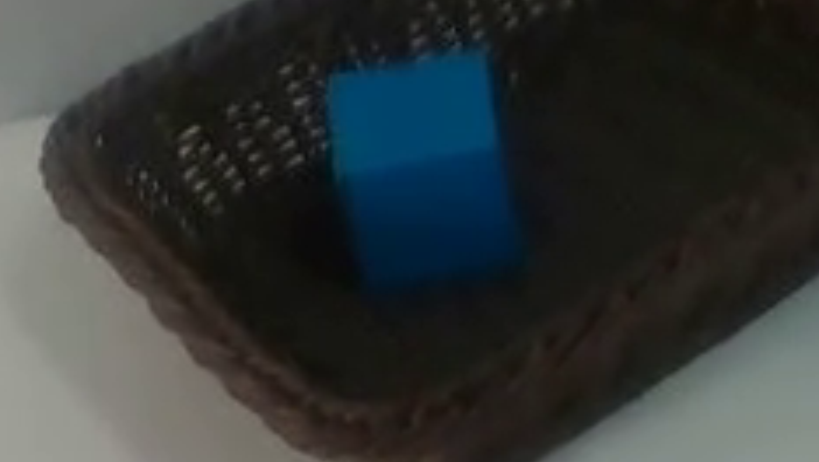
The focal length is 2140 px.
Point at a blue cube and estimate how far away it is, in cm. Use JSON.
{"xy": [421, 173], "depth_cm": 63.7}
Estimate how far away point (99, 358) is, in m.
0.689
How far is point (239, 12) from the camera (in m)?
0.692
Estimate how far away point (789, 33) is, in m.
0.744
